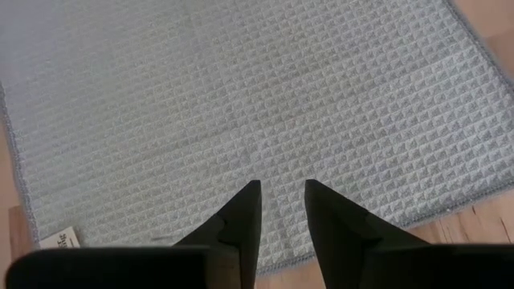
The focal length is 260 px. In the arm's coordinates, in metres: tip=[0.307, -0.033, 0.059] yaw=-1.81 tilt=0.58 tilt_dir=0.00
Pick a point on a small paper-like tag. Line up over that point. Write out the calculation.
Small paper-like tag: at (56, 239)
Spot straight below the gripper: (292, 195)
Gap right in the image ≈ -0.172 m
Gap up in the image ≈ -0.033 m
Image right, in the arm's axes = (cos(yaw), sin(yaw)) = (cos(-1.81), sin(-1.81)) = (-0.237, -0.972)
Image up, in the arm's axes = (-sin(yaw), cos(yaw)) = (0.972, -0.237)
Move = gap right × image right + gap up × image up = -0.172 × (-0.237, -0.972) + (-0.033) × (0.972, -0.237) = (0.009, 0.175) m
New position = tip + move = (0.307, -0.033) + (0.009, 0.175) = (0.316, 0.142) m
Length of the move = √(0.009² + 0.175²) = 0.175 m
Lined up already (within 0.02 m)? 0.175 ≥ 0.02, so no
